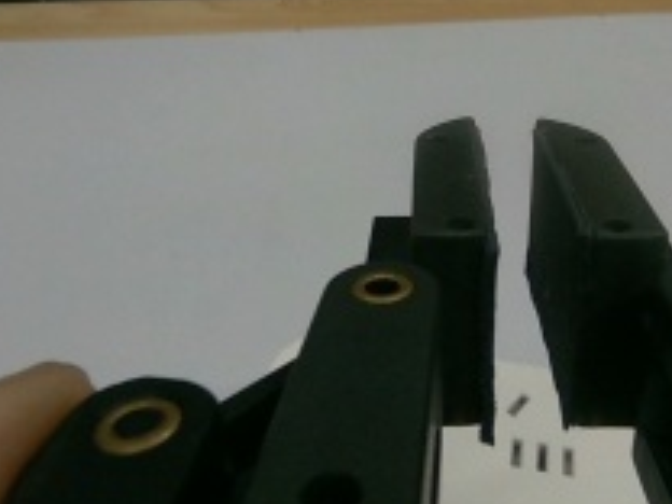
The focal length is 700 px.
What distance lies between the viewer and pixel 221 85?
1.210 ft

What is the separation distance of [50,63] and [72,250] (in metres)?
0.152

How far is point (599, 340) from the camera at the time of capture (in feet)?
0.261

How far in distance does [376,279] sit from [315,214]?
0.215 m

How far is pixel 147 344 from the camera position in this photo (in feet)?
0.788

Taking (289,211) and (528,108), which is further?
(528,108)

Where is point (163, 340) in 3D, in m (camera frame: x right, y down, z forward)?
(-0.054, 0.028, 0.242)

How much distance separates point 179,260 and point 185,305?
2.4cm

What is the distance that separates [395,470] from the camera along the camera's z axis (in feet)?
0.175

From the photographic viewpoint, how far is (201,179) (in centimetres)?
30.9

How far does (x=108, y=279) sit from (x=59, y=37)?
245mm

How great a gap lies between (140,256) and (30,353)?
0.166ft

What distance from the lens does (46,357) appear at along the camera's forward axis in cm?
23.7

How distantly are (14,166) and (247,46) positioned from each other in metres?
0.144

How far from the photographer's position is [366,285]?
0.247 feet

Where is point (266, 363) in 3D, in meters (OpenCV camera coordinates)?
(-0.021, 0.035, 0.233)

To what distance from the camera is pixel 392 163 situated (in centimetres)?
31.7

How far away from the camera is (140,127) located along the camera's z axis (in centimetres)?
33.9

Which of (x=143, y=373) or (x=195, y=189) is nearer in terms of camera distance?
(x=143, y=373)

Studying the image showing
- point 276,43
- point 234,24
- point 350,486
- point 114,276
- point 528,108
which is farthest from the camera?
point 234,24

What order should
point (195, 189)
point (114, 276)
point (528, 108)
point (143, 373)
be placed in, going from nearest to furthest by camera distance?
point (143, 373)
point (114, 276)
point (195, 189)
point (528, 108)

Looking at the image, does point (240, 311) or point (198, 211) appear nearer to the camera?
point (240, 311)

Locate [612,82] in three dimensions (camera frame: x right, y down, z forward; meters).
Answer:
(0.157, -0.097, 0.378)
